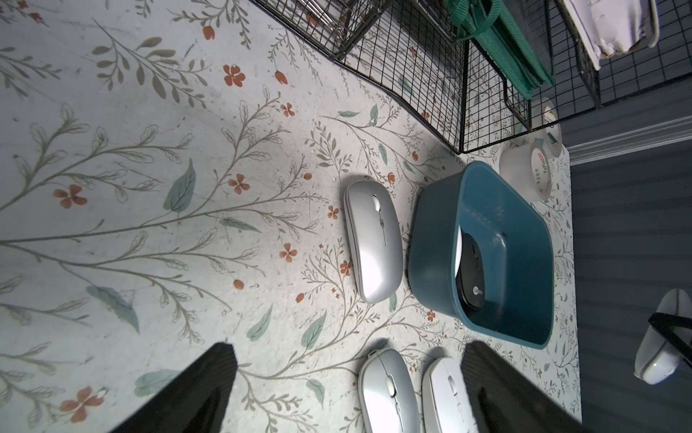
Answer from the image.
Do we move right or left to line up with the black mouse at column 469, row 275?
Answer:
right
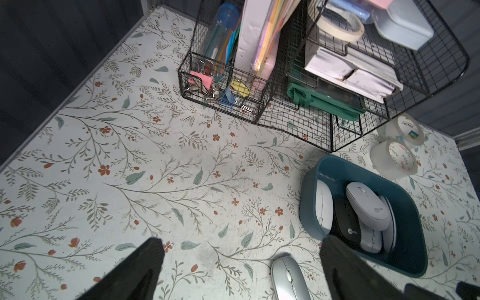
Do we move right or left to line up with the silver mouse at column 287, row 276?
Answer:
right
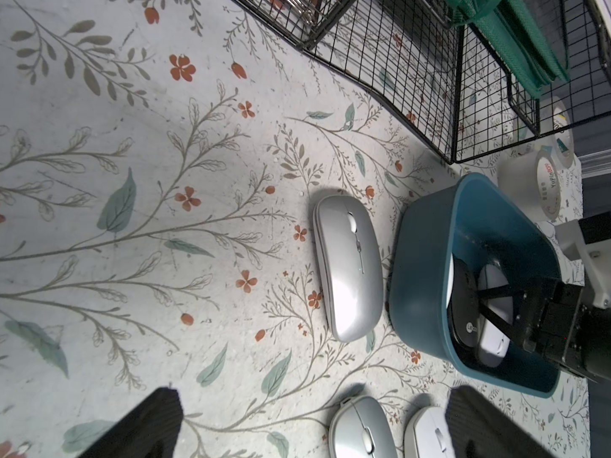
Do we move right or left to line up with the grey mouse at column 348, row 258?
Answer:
right
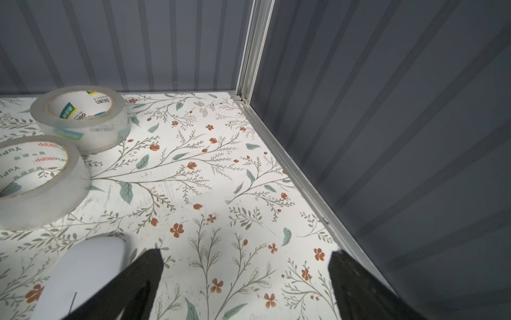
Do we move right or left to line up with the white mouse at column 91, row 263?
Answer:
left
